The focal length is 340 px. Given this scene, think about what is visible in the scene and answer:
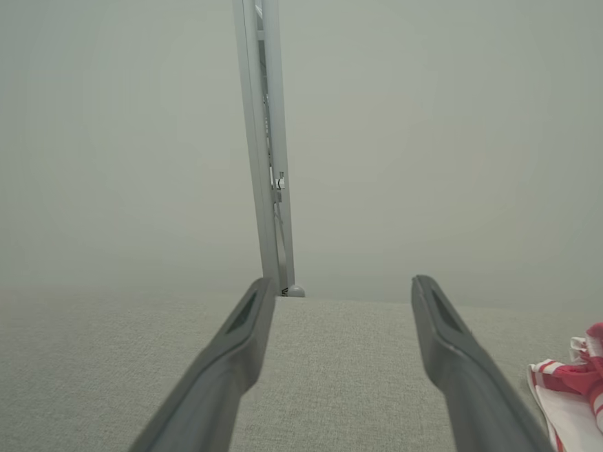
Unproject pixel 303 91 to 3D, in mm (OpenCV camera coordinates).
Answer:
(7, -258, 682)

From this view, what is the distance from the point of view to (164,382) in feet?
1.010

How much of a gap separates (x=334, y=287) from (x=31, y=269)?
801 millimetres

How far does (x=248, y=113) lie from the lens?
0.721 meters

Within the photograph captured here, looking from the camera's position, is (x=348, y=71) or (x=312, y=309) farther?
(x=348, y=71)

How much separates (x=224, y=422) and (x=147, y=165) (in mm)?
814

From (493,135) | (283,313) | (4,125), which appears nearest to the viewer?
(283,313)

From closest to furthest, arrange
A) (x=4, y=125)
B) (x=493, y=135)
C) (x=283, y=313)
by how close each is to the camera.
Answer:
(x=283, y=313) < (x=493, y=135) < (x=4, y=125)

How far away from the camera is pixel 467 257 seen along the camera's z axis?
679 mm

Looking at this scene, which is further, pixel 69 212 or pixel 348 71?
pixel 69 212

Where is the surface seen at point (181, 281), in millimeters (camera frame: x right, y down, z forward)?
(-288, 134, 854)

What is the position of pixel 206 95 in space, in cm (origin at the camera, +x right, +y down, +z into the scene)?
(-18.7, -25.8, 73.0)

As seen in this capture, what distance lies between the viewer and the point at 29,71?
808mm

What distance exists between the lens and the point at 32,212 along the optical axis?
2.963 ft

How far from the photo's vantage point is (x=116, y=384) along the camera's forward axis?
0.313 meters

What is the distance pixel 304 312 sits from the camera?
1.372ft

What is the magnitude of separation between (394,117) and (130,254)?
684 millimetres

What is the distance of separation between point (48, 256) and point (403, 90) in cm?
93.7

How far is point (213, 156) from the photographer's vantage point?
0.759 metres

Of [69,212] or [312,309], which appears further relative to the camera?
[69,212]

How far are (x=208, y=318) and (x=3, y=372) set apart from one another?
0.200 m

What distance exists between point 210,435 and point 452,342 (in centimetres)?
5.6

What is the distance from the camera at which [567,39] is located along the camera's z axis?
54.8 centimetres
